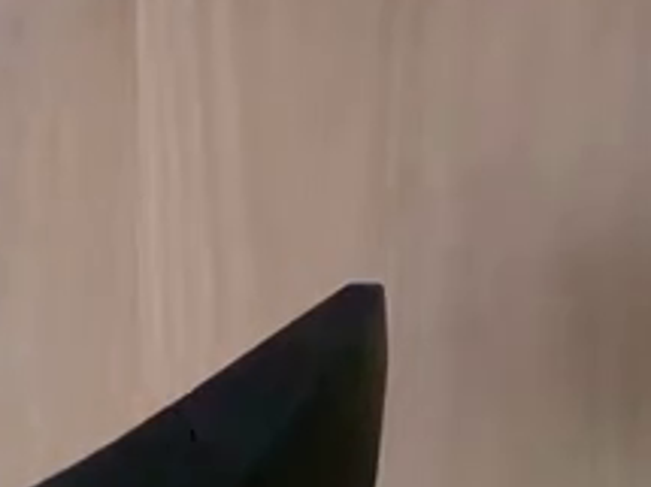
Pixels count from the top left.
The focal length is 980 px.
Prompt: Distance from the point at (174, 249) to the point at (370, 86) in mm?
Response: 45mm

Prompt: What's the distance between the point at (340, 434) and the point at (349, 201) in mm?
Response: 66mm

Prompt: What is the distance between the camera and the point at (492, 149) in mm?
Response: 139mm

Prompt: Farther one, the point at (340, 434) or the point at (370, 86)?
Response: the point at (370, 86)

Prompt: Taking 300mm as the threshold, is the point at (174, 249) beyond it from the camera? Return a boolean.
Response: false

